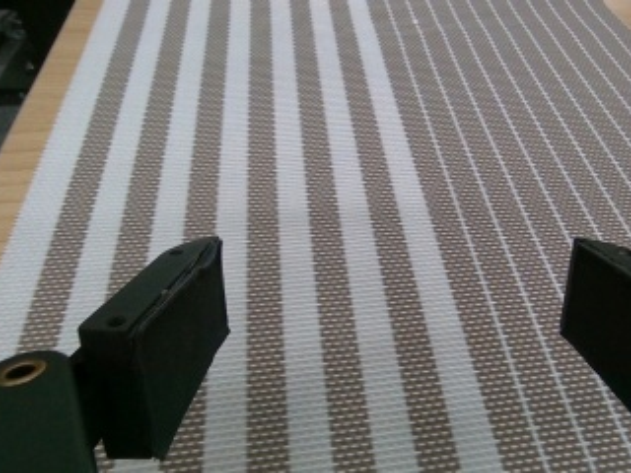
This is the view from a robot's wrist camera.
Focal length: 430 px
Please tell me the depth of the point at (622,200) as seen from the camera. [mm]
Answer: 162
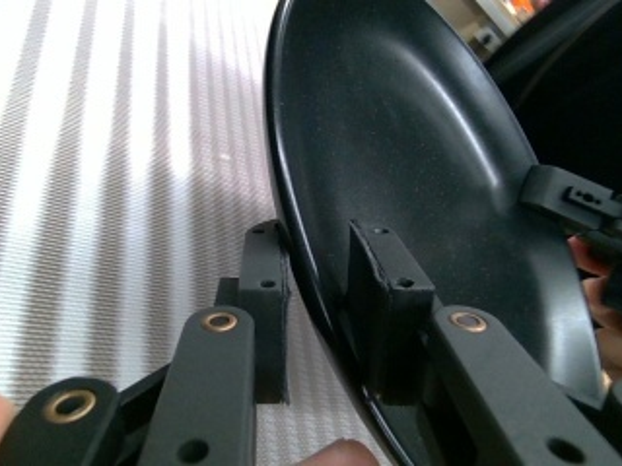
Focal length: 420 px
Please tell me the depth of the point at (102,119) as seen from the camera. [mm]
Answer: 202
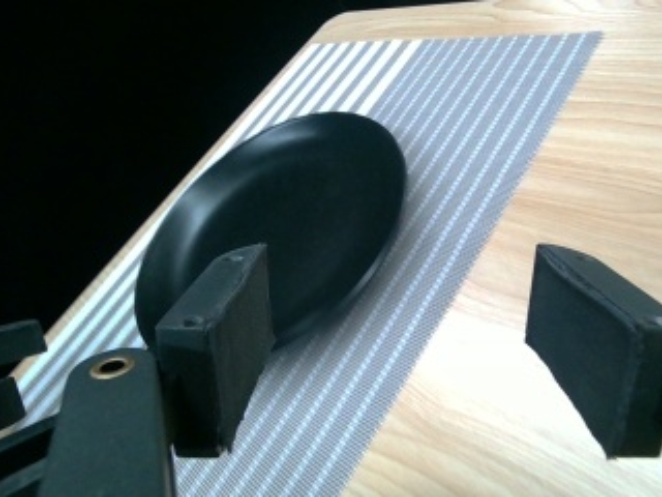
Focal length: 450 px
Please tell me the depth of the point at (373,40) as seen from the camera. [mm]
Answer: 436
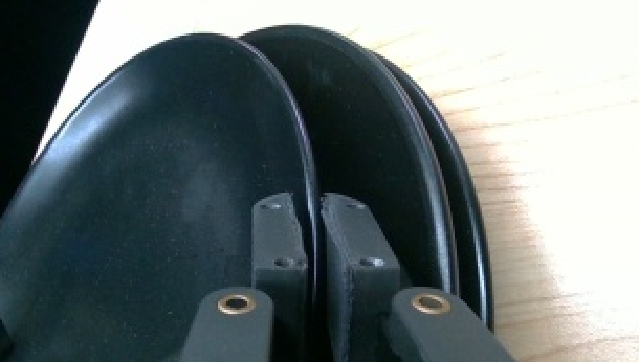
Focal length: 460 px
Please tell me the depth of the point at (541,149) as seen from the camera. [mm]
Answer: 124
